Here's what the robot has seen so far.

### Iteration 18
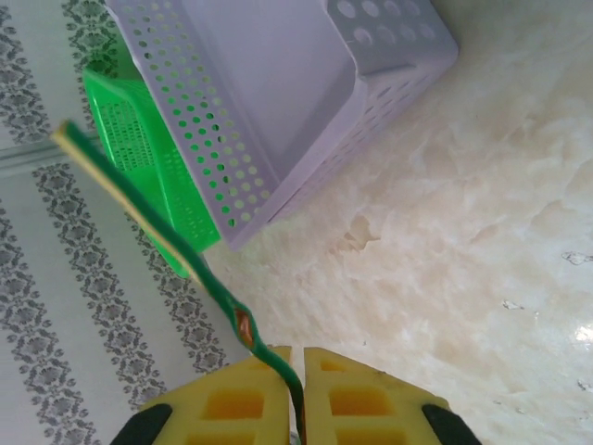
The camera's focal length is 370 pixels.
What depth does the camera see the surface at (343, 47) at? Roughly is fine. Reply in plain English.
As far as I can tell, the surface at (343, 47) is 251 millimeters from the camera.


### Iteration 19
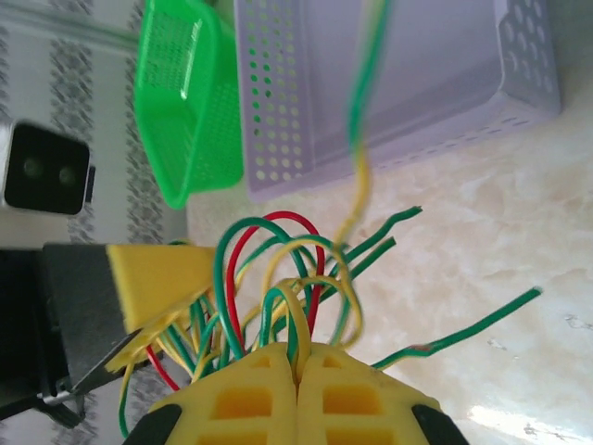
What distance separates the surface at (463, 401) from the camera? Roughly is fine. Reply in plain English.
In camera coordinates, the surface at (463, 401) has a depth of 262 millimeters.

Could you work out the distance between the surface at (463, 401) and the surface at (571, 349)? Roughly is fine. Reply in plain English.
As the crow flies, the surface at (463, 401) to the surface at (571, 349) is 86 millimeters.


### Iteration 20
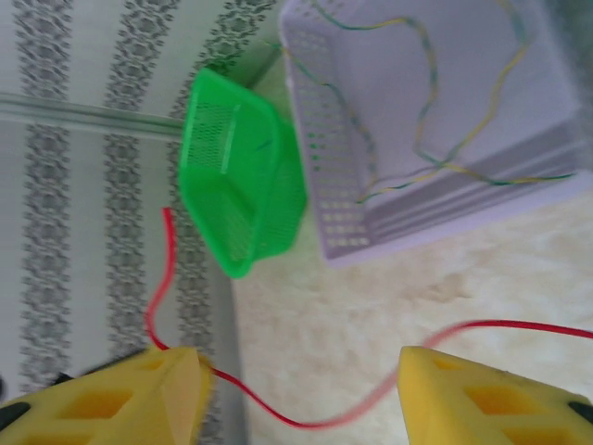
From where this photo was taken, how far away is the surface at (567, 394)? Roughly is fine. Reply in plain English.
The surface at (567, 394) is at a depth of 66 millimeters.

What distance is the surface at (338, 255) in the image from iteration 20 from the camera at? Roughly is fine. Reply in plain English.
In camera coordinates, the surface at (338, 255) in the image from iteration 20 has a depth of 386 millimeters.

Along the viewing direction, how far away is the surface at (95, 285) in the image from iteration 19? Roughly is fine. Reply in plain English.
The surface at (95, 285) in the image from iteration 19 has a depth from the camera of 139 millimeters.

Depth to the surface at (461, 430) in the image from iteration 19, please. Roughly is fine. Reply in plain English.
The distance between the lens and the surface at (461, 430) in the image from iteration 19 is 263 millimeters.

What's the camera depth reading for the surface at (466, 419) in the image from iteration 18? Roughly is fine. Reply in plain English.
The surface at (466, 419) in the image from iteration 18 sits 286 millimeters from the camera.

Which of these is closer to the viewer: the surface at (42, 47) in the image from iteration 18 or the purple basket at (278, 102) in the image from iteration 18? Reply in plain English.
Between the purple basket at (278, 102) in the image from iteration 18 and the surface at (42, 47) in the image from iteration 18, the nearer to the camera turns out to be the purple basket at (278, 102) in the image from iteration 18.

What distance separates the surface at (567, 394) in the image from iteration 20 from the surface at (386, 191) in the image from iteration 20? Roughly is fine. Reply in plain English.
Going straight from the surface at (567, 394) in the image from iteration 20 to the surface at (386, 191) in the image from iteration 20 covers 364 millimeters.

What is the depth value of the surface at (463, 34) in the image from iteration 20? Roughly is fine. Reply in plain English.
The depth of the surface at (463, 34) in the image from iteration 20 is 340 millimeters.

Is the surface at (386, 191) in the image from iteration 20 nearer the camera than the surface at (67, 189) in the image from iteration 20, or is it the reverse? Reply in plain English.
Of the surface at (386, 191) in the image from iteration 20 and the surface at (67, 189) in the image from iteration 20, the camera is closer to the surface at (386, 191) in the image from iteration 20.

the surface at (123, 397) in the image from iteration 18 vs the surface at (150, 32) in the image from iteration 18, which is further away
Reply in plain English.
As for the surface at (123, 397) in the image from iteration 18 and the surface at (150, 32) in the image from iteration 18, the farther away is the surface at (123, 397) in the image from iteration 18.

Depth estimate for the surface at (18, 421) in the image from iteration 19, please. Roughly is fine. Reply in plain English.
Seen from the camera, the surface at (18, 421) in the image from iteration 19 lies at a depth of 601 millimeters.

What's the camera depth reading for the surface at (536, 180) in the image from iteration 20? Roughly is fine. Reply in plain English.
The surface at (536, 180) in the image from iteration 20 appears at a camera distance of 289 millimeters.

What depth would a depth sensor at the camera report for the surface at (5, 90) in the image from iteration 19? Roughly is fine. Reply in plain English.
The surface at (5, 90) in the image from iteration 19 sits 649 millimeters from the camera.

